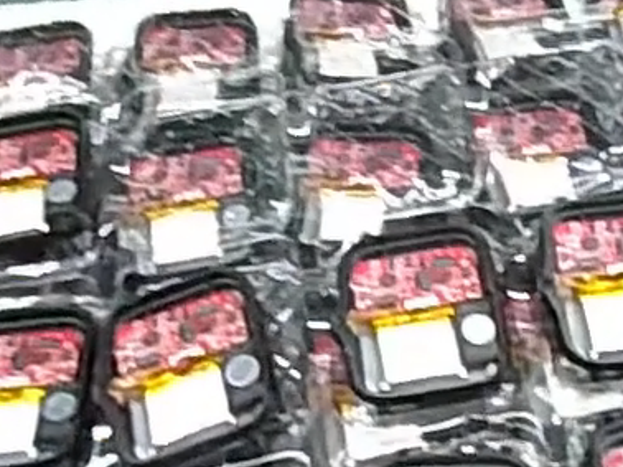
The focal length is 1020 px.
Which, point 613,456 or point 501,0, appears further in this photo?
point 501,0

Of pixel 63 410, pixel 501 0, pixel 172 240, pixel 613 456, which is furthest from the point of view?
pixel 501 0

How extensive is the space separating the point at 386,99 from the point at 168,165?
0.207 ft

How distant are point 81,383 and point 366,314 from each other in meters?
0.067

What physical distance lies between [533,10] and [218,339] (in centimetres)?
14.5

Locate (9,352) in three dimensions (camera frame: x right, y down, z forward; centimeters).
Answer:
(-7.1, 2.8, 25.5)

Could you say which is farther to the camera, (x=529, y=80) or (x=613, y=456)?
(x=529, y=80)

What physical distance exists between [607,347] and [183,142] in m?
0.130

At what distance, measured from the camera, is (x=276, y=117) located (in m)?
0.286

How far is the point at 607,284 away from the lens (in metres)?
0.239

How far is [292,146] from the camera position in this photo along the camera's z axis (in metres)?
0.278

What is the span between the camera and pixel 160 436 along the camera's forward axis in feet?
0.767

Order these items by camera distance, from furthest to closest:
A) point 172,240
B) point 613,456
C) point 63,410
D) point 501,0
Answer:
point 501,0, point 172,240, point 63,410, point 613,456

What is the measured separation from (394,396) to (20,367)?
8.8cm

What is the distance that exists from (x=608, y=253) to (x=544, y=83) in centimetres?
6.3

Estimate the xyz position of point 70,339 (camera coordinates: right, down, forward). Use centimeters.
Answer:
(-5.7, 2.5, 25.6)

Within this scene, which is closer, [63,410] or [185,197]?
[63,410]

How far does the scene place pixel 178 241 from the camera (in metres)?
0.279

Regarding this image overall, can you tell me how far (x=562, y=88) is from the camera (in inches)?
11.04

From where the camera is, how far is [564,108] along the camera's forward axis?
0.915 ft

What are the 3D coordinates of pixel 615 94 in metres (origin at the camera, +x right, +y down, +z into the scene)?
(0.086, -0.039, 0.279)

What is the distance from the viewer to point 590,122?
0.908 ft

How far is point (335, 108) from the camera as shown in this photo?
286 mm
